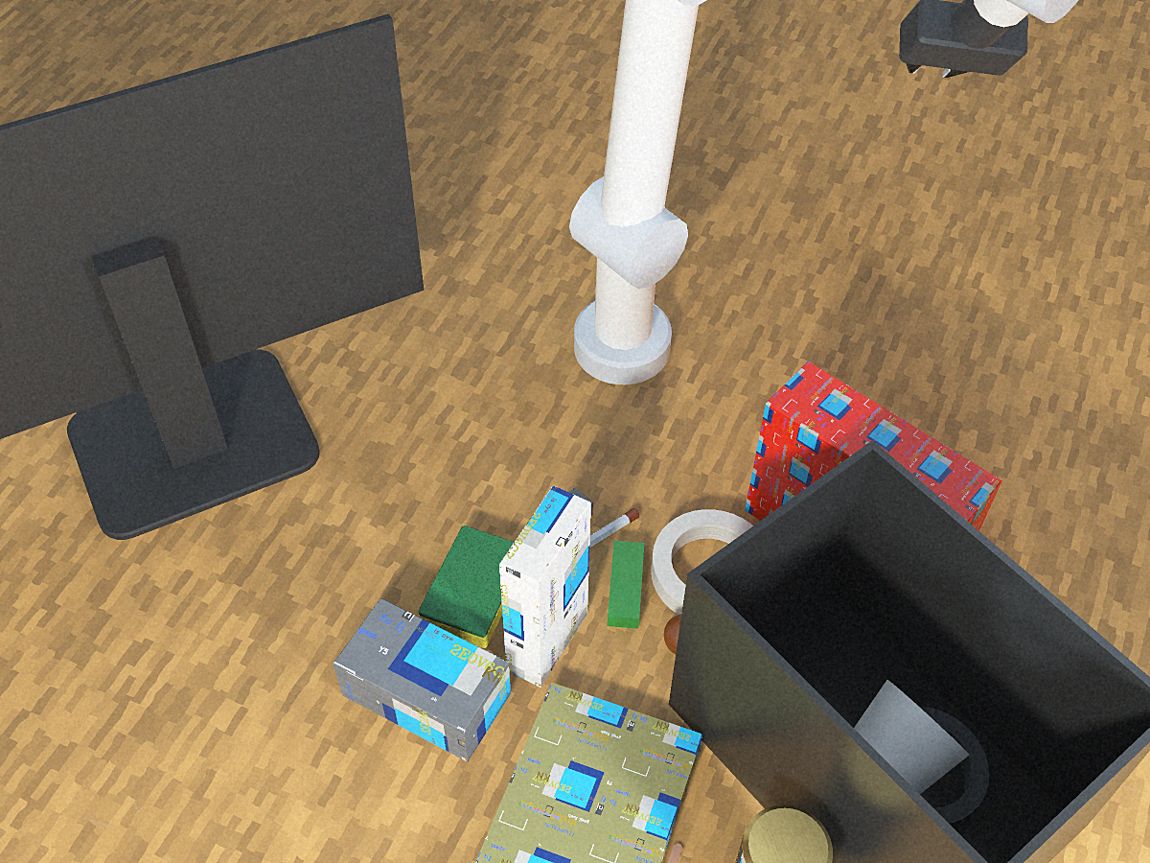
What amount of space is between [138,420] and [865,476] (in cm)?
72.3

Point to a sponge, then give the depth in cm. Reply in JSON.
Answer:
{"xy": [468, 587], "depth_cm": 122.2}

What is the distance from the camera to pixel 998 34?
1365 mm

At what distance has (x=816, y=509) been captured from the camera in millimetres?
1084

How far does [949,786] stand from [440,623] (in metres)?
0.460

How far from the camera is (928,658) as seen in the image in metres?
1.176

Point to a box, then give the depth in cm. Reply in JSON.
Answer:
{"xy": [424, 679], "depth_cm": 112.8}

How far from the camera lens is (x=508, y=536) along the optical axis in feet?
4.224

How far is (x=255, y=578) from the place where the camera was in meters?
1.257

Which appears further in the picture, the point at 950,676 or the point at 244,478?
the point at 244,478

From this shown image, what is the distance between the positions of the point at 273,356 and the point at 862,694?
2.242 ft

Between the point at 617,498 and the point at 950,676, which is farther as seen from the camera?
the point at 617,498

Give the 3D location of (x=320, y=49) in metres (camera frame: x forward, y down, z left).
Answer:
(1.075, -0.304, 0.203)

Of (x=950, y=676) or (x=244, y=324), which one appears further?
(x=244, y=324)

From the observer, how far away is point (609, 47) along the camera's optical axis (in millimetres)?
1742

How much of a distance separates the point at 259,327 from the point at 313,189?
162 mm

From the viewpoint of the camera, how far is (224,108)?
107.4 centimetres

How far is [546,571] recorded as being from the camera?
1056 mm

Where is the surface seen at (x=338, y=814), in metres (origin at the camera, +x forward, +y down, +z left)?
(1.120, 0.318, 0.196)
